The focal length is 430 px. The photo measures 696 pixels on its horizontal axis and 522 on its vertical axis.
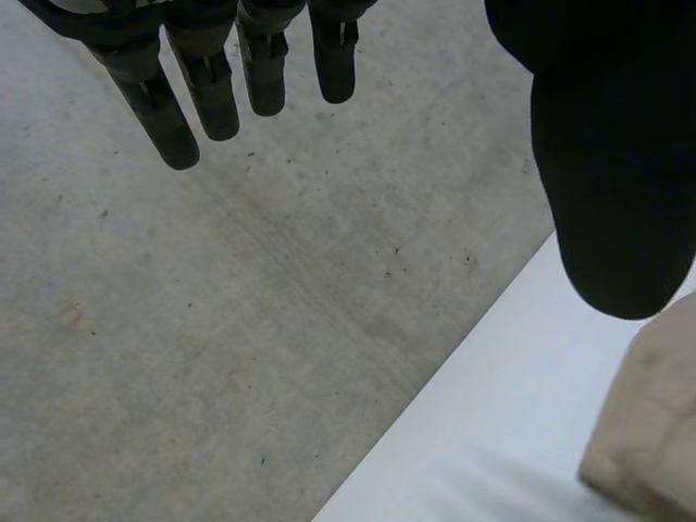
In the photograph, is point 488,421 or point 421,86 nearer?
point 488,421

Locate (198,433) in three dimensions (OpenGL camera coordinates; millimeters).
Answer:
(-196, -219, -552)

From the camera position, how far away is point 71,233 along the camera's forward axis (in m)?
0.566

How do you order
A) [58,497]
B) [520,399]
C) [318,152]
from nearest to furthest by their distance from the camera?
[520,399]
[58,497]
[318,152]

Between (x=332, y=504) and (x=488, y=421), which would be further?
(x=332, y=504)

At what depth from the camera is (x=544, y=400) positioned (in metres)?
0.361

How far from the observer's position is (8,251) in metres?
0.546

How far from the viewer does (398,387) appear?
618 millimetres

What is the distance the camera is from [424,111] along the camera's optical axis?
28.26 inches

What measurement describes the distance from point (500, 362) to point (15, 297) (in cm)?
60.3

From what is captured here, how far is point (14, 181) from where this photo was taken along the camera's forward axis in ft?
1.851

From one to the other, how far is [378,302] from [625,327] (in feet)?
1.116

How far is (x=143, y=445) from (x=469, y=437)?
1.318 ft

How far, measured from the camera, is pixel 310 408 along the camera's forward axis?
58.7 cm

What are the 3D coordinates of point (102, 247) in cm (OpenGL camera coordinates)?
(-33.2, 2.3, -57.1)

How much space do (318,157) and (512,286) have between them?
364 mm

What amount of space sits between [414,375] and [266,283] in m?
0.254

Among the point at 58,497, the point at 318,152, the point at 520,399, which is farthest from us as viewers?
the point at 318,152

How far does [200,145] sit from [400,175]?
0.309 m

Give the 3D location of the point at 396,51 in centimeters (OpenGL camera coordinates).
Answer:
(8.1, 36.6, -72.9)

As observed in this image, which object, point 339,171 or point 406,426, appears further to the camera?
point 339,171

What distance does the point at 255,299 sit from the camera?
60.0 cm

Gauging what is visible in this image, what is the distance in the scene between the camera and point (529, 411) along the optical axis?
14.45 inches
